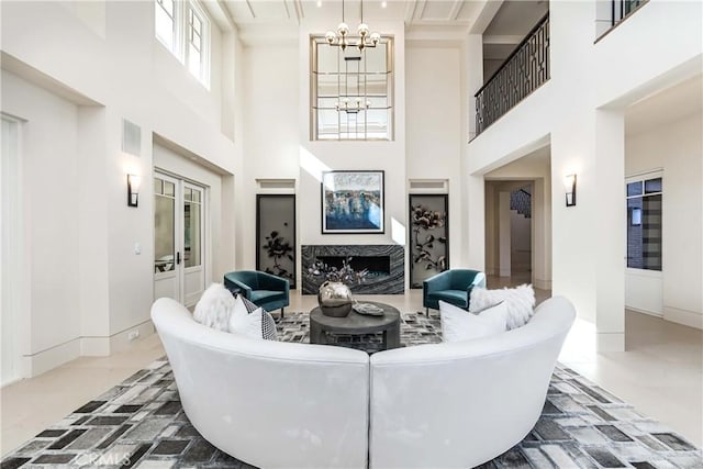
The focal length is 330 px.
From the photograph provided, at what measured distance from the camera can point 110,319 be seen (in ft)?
11.6

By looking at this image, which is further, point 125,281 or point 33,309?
point 125,281

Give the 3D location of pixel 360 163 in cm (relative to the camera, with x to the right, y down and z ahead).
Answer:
(20, -152, 695)

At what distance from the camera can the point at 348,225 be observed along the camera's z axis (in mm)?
6926

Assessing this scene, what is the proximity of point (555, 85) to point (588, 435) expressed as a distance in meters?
3.92

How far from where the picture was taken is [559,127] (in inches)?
160

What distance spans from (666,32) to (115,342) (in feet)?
19.5

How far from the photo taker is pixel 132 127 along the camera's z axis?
12.7 feet

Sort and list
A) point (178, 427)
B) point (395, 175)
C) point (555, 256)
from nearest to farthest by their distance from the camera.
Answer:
point (178, 427), point (555, 256), point (395, 175)

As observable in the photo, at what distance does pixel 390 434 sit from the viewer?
149 cm

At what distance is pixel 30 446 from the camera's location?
6.45 feet

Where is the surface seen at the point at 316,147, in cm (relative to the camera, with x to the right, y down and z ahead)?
(-74, -185, 696)

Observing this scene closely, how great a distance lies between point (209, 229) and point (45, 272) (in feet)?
11.5

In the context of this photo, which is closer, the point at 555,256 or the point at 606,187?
the point at 606,187

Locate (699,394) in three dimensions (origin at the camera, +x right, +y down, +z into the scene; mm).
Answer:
(2795, 1289, 2619)

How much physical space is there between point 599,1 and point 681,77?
1395 mm

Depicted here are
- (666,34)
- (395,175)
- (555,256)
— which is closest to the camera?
(666,34)

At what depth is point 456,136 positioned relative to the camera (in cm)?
749

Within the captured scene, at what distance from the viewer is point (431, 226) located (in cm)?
759

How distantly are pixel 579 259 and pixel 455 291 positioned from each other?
1.64m

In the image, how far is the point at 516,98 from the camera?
5.43 meters

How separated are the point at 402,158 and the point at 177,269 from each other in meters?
4.81
